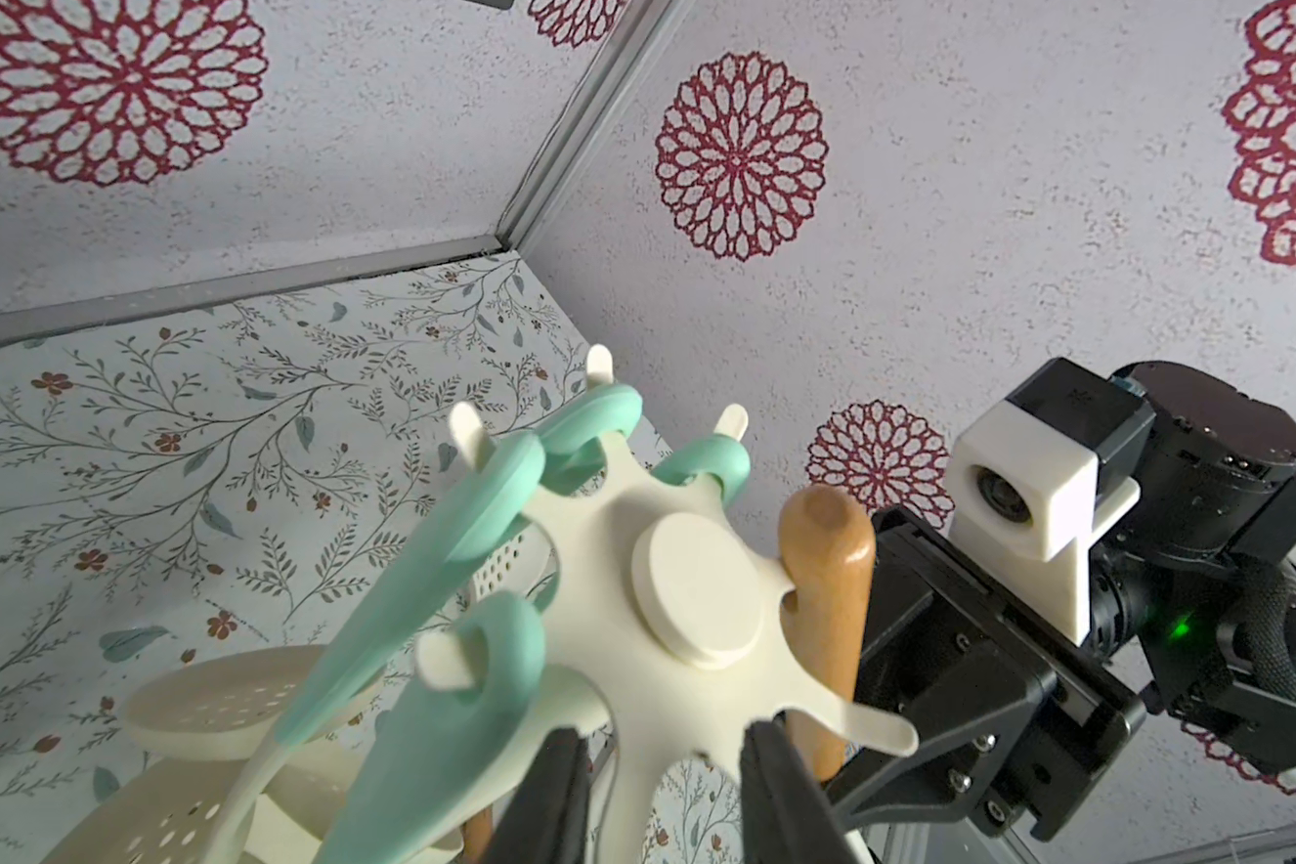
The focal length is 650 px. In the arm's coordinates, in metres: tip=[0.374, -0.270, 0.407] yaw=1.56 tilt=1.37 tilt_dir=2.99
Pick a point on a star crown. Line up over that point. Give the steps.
Star crown: pixel (694, 588)
Going straight down, the gripper lands at: (682, 757)
Error right in the picture: about 0.000 m
Error up in the picture: about 0.025 m
Picture right, in the arm's axes = (cos(yaw), sin(yaw)) = (cos(1.56), sin(1.56)) = (0.011, 1.000)
Picture up, in the arm's axes = (-sin(yaw), cos(yaw)) = (-1.000, 0.011)
Move = error right * picture right + error up * picture up = 0.000 * (0.011, 1.000) + 0.025 * (-1.000, 0.011) = (-0.025, 0.000) m
Target = tip + move = (0.374, -0.270) + (-0.025, 0.000) = (0.349, -0.270) m
Length of the move = sqrt((-0.025)^2 + 0.000^2) = 0.025 m
Lined up before the move (within 0.02 m)? 0.025 >= 0.02, so no
